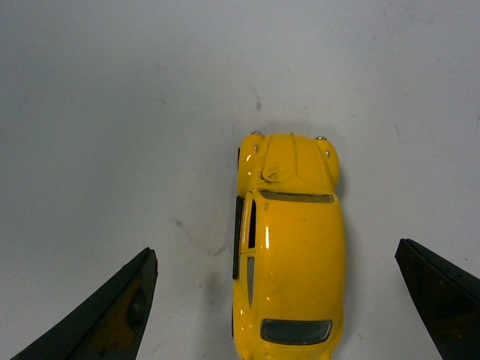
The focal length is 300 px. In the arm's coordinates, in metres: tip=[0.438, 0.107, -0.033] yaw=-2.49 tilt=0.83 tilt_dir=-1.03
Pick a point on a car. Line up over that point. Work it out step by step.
Car: at (289, 248)
Where the gripper would land: (260, 251)
Offset right in the picture ≈ 0.011 m
Offset up in the picture ≈ 0.001 m
Picture right, in the arm's axes = (cos(yaw), sin(yaw)) = (cos(-2.49), sin(-2.49)) = (-0.795, -0.606)
Picture up, in the arm's axes = (-sin(yaw), cos(yaw)) = (0.606, -0.795)
Move = offset right × picture right + offset up × picture up = 0.011 × (-0.795, -0.606) + 0.001 × (0.606, -0.795) = (-0.008, -0.007) m
New position = tip + move = (0.438, 0.107) + (-0.008, -0.007) = (0.430, 0.100) m
Length of the move = √((-0.008)² + (-0.007)²) = 0.011 m
Lined up to begin with (within 0.02 m)? 0.011 < 0.02, so yes
